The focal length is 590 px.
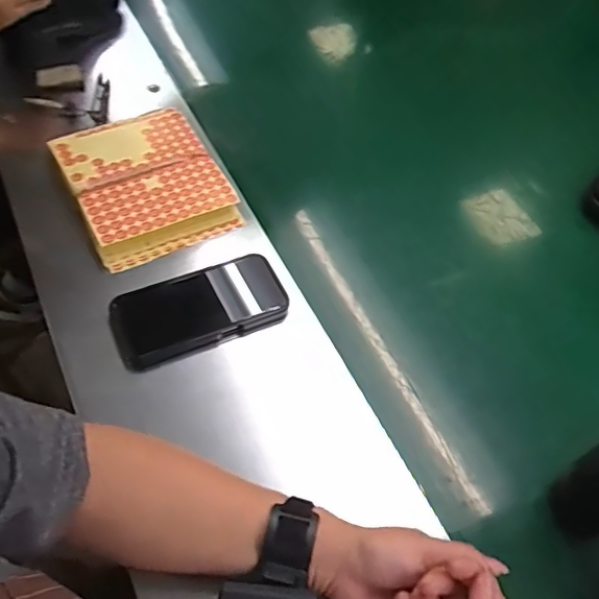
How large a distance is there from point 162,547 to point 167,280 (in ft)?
0.879

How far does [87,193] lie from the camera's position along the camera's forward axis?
621 mm

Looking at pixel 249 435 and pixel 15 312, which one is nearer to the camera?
pixel 249 435

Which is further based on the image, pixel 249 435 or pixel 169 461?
pixel 249 435

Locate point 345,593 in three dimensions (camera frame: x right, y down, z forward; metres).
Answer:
(0.033, 0.210, 0.418)

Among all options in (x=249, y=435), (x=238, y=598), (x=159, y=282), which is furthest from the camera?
(x=159, y=282)

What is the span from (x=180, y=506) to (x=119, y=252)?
11.44 inches

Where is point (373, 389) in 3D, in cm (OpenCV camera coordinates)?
(7.6, 9.4, 60.6)

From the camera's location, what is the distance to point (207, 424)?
53.6 centimetres

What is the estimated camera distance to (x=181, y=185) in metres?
0.653

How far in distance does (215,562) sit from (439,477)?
0.228m

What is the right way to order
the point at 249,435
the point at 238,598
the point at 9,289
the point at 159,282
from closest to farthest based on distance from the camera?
the point at 238,598
the point at 249,435
the point at 159,282
the point at 9,289

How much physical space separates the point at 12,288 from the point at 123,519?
893 mm

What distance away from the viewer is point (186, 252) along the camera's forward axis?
0.631m

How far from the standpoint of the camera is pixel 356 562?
41.2 cm

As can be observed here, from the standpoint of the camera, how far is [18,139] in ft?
2.427

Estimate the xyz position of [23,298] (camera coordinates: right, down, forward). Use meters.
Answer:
(-0.566, -0.001, 1.199)

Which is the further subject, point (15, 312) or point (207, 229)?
point (15, 312)

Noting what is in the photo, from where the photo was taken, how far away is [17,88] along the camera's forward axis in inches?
28.33

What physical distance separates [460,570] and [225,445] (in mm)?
238

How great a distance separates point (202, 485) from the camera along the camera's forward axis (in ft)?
1.422

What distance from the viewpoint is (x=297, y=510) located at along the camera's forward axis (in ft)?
1.437

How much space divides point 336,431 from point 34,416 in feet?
1.354
